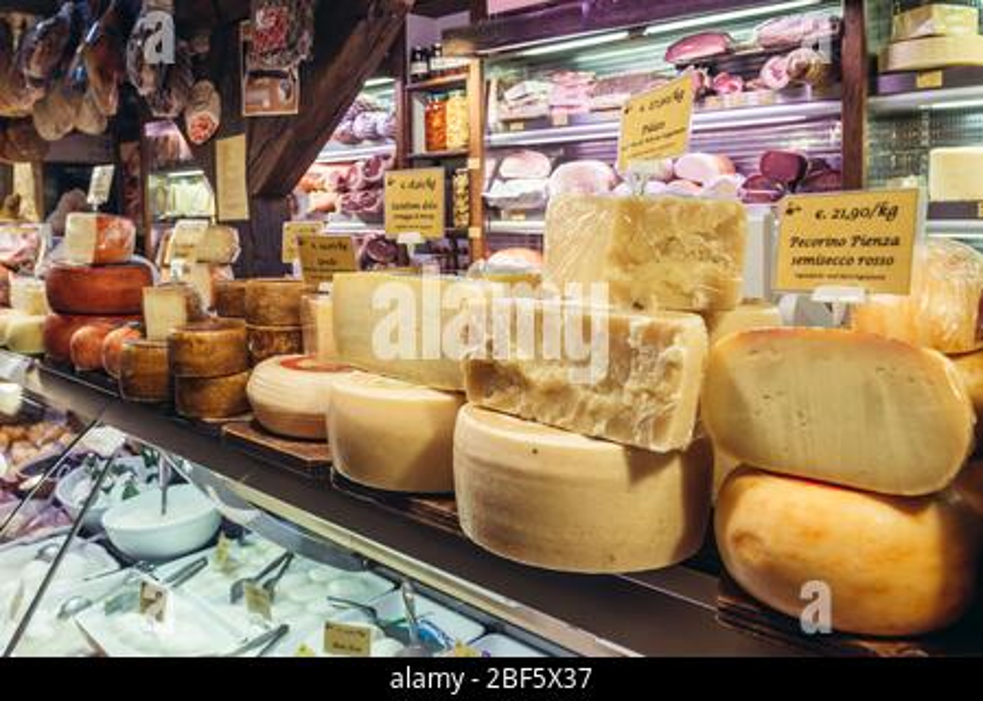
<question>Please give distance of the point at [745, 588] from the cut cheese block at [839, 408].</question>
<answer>approximately 0.164 metres</answer>
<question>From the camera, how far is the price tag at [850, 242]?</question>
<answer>approximately 1.056 metres</answer>
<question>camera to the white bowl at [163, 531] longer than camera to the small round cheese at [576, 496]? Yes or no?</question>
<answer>yes</answer>
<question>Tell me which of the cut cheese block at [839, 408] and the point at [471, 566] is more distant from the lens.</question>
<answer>the point at [471, 566]</answer>
